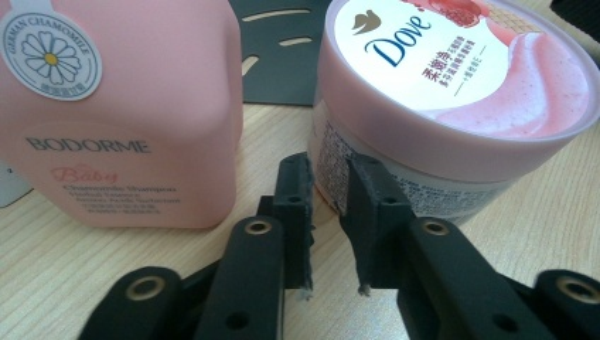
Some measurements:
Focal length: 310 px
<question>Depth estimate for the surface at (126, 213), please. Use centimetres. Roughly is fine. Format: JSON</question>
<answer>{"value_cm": 11}</answer>
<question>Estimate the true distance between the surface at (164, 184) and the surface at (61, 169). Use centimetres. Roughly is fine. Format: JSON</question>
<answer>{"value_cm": 3}</answer>
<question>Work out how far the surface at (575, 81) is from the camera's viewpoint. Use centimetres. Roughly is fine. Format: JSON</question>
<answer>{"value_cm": 10}</answer>
